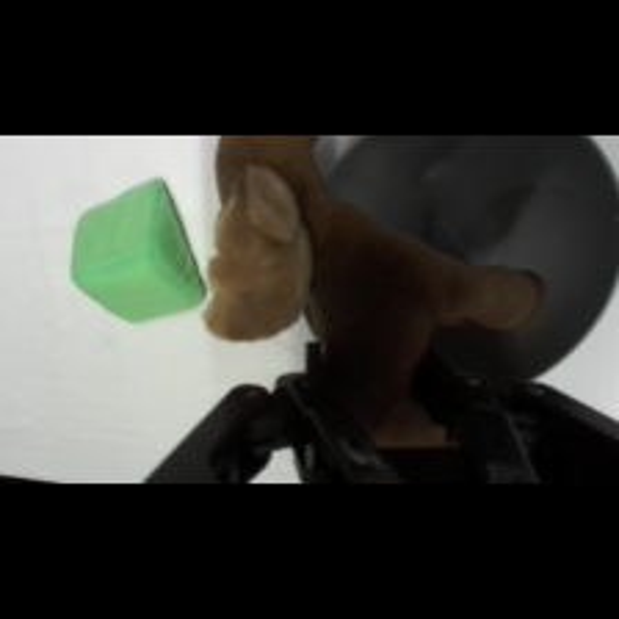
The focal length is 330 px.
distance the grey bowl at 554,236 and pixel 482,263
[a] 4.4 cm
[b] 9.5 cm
a
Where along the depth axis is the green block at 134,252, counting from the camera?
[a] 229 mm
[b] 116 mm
a
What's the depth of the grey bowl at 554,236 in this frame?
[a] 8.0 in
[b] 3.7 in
a
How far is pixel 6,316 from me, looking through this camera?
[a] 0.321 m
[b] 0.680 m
a
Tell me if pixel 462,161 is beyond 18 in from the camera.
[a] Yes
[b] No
b
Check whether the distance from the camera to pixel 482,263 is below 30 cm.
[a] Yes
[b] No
a
